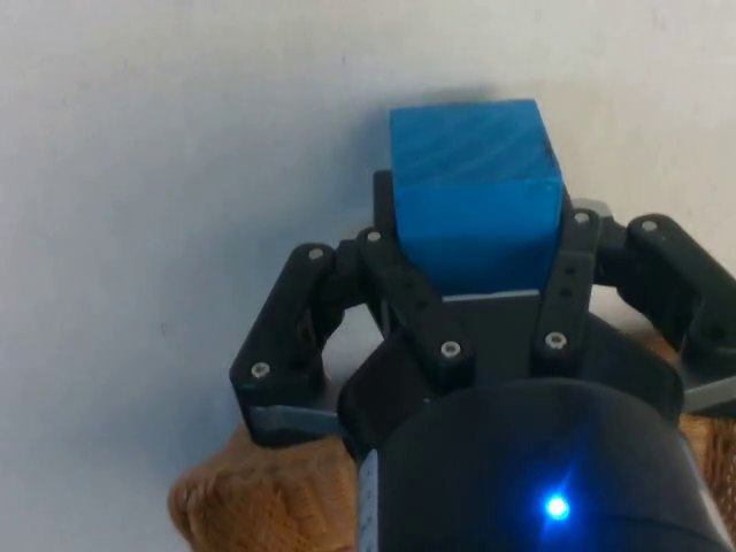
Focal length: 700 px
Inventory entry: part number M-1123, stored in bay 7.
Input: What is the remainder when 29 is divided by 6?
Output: The remainder is 5.
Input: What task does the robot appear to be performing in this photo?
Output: The robot appears to be grasping a blue block above or near a woven brown basket.
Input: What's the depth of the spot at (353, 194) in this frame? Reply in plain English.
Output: The spot at (353, 194) has a depth from the camera of 283 millimetres.
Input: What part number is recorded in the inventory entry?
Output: M-1123
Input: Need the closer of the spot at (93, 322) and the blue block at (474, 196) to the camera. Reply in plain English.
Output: The nearer to the camera, of the spot at (93, 322) and the blue block at (474, 196), is the blue block at (474, 196).
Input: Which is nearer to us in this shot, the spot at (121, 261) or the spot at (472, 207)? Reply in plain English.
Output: Of the spot at (121, 261) and the spot at (472, 207), the lower depth value goes to the spot at (472, 207).
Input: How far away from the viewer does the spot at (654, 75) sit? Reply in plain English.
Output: The z-distance from the camera to the spot at (654, 75) is 256 millimetres.
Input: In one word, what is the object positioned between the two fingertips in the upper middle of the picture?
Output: Block
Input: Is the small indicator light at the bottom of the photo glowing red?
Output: No, it is blue.
